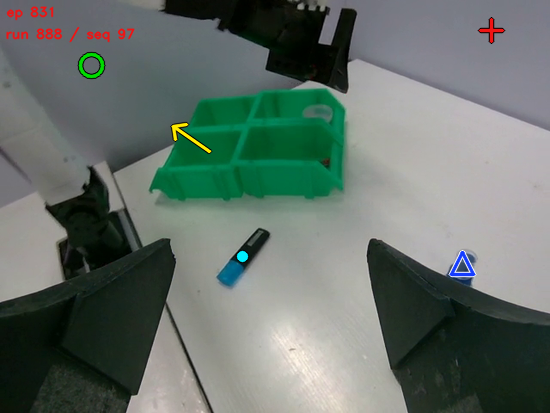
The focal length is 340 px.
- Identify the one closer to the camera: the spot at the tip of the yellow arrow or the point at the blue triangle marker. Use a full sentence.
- Of the spot at the tip of the yellow arrow and the point at the blue triangle marker, nearest the camera position is the point at the blue triangle marker.
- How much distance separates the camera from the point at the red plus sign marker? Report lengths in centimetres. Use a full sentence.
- The distance from the camera to the point at the red plus sign marker comes out to 60.2 cm.
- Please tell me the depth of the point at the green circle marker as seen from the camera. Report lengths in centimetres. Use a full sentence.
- The point at the green circle marker appears at a camera distance of 64.4 cm.
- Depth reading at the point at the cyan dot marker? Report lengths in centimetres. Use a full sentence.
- Relative to the camera, the point at the cyan dot marker sits at a depth of 49.2 cm.
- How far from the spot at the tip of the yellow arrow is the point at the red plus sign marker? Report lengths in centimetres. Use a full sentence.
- The segment joining the point at the red plus sign marker and the spot at the tip of the yellow arrow has a length of 68.1 cm.
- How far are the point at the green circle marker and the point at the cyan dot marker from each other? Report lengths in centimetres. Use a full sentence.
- Measured in 3D, the distance from the point at the green circle marker to the point at the cyan dot marker is 48.8 cm.
